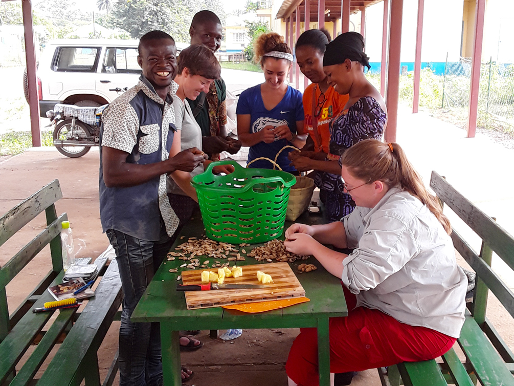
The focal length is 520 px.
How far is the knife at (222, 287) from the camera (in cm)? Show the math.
Opposite edges: (176, 289), (267, 285)
True span across the line of sight ≈ 34.0 cm
Span in pixels = √((267 − 176)² + (289 − 285)²) = 91 px
Depth = focal length × true span / span in pixels = 520 × 34.0 / 91 = 194.3 cm
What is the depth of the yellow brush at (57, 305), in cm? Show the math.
Opposite edges: (32, 310), (81, 302)
True span across the line of sight ≈ 26.1 cm
Span in pixels = √((81 − 32)² + (310 − 302)²) = 50 px
Depth = focal length × true span / span in pixels = 520 × 26.1 / 50 = 271.4 cm
